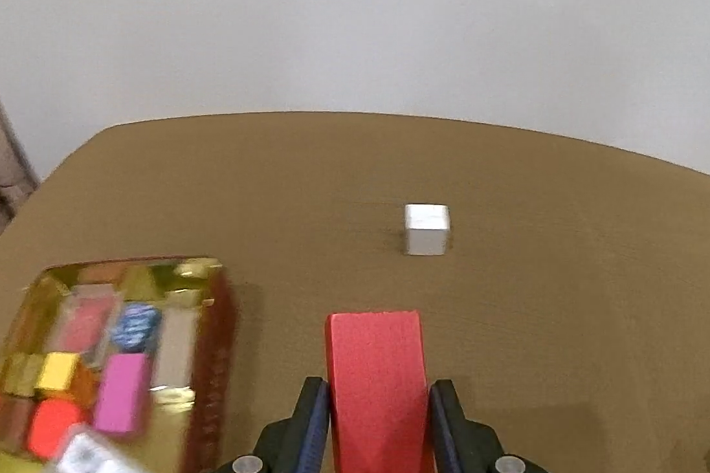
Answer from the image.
the small white cube aperture needed ... 3cm
measured depth of the brown table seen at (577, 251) ... 32cm
farther object (the small white cube | the red rectangular block) ... The small white cube
